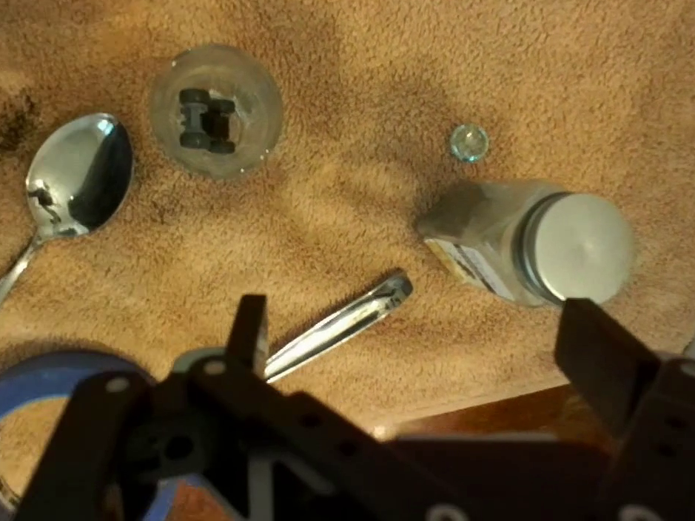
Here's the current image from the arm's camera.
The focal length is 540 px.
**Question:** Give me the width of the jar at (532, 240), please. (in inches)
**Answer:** 2.0

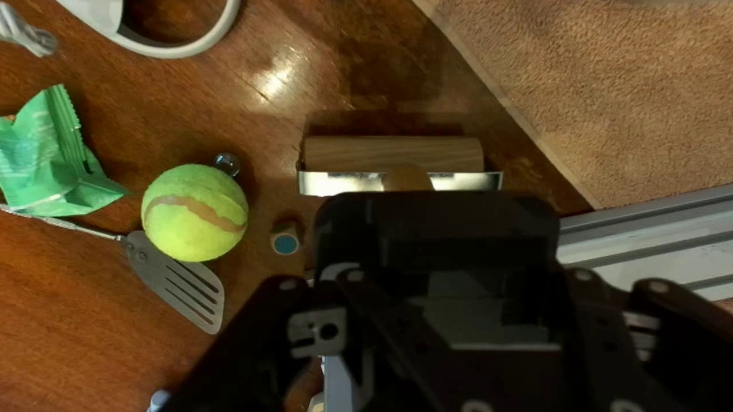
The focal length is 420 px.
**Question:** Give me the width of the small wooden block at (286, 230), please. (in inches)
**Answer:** 0.8

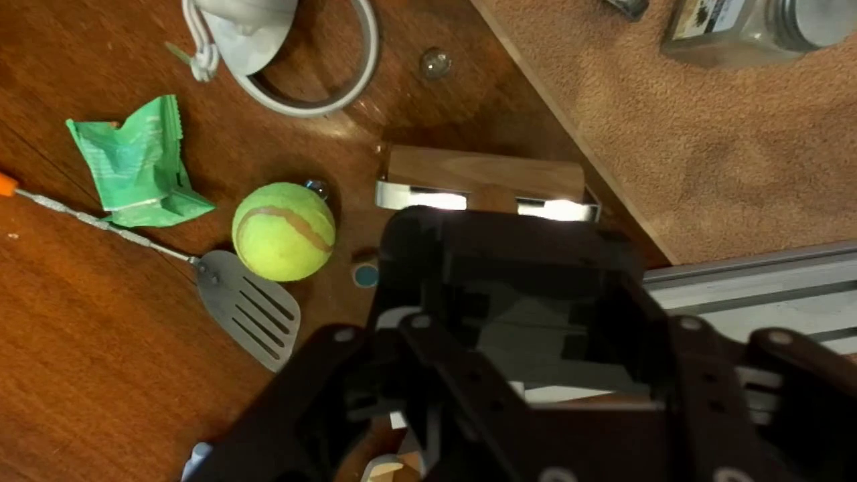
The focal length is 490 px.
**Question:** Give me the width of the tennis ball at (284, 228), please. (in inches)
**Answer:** 2.4

